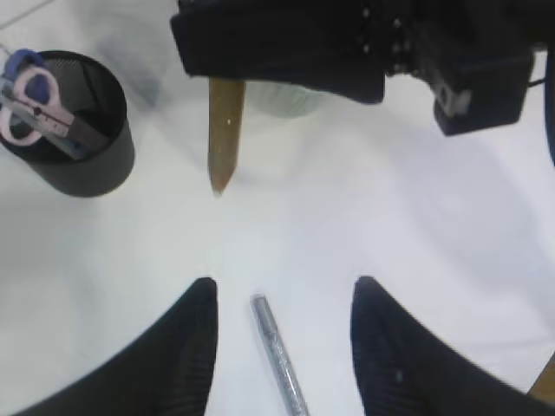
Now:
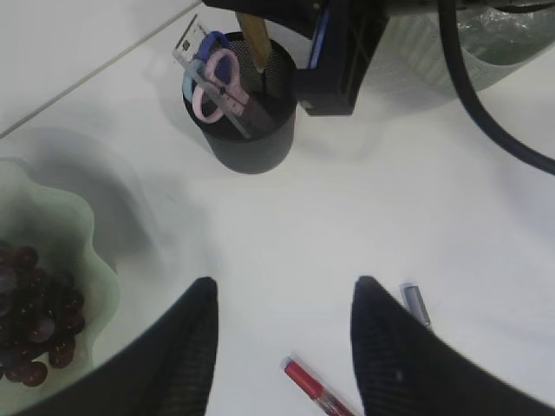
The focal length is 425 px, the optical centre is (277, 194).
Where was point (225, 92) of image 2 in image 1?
[42, 112]
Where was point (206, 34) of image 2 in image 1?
[11, 53]
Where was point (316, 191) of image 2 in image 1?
[161, 212]
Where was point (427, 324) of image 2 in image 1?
[275, 331]
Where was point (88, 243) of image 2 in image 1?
out of view
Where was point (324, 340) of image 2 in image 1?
hidden
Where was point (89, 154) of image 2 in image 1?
out of view
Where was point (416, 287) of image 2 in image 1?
[264, 297]
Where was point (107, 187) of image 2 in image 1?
out of view
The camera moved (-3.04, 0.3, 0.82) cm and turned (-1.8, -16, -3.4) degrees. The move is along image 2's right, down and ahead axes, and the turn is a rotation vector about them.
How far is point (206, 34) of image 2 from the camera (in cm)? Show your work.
Same point in image 1: (11, 53)
Lens distortion: small
Corrected for the turn = (11, 53) rotated by (1.8, 16, 3.4) degrees = (161, 45)
Shift in x = 161 - 206 = -45 px
Pixels from centre = 161 - 277 = -116 px
Depth = (focal length * move right - pixels from centre * move ahead) / shift = (425 * (-3.04) - (-116) * 0.82) / (-45) = (-1292 - (-95.12)) / (-45) = -1196.88 / (-45) = 26.6 cm
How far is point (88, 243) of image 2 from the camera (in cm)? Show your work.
Same point in image 1: out of view, so can't triangulate
Depth by eye ~ 33.2 cm
